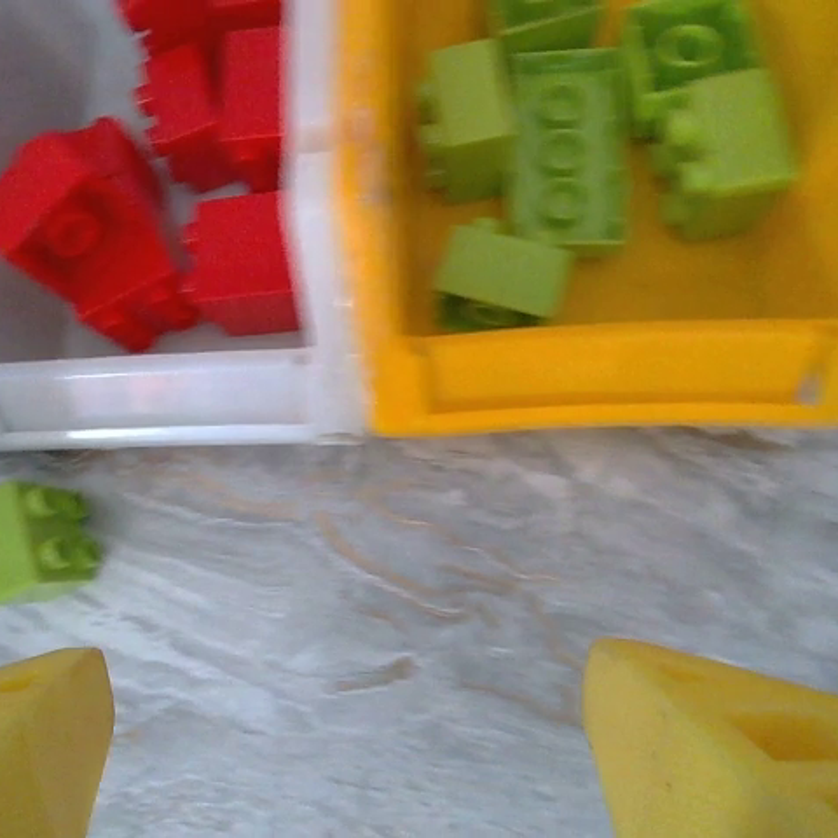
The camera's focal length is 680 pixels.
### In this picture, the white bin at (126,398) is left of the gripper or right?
Left

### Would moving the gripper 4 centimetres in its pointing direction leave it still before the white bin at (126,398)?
Yes

